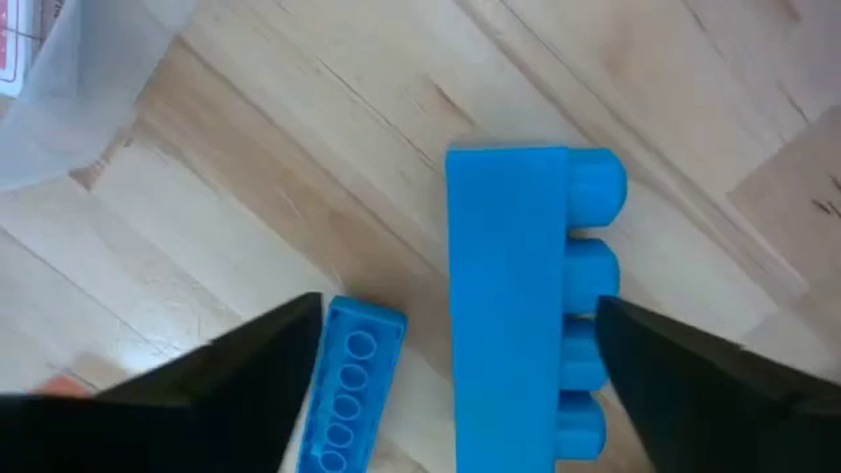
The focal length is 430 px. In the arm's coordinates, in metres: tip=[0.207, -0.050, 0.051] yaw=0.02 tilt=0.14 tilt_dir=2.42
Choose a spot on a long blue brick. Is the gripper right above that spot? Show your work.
Long blue brick: at (511, 315)
Going straight down, the gripper lands at: (464, 268)
Error right in the image: about 0.017 m
Error up in the image: about -0.016 m
Image right, in the arm's axes = (cos(yaw), sin(yaw)) = (cos(0.02), sin(0.02)) = (1.000, 0.020)
Image up, in the arm's axes = (-sin(yaw), cos(yaw)) = (-0.020, 1.000)
Move = error right * image right + error up * image up = 0.017 * (1.000, 0.020) + (-0.016) * (-0.020, 1.000) = (0.017, -0.016) m
New position = tip + move = (0.207, -0.050) + (0.017, -0.016) = (0.224, -0.066) m
Length of the move = sqrt(0.017^2 + (-0.016)^2) = 0.023 m
Lined up (within 0.02 m)? 0.023 >= 0.02, so no
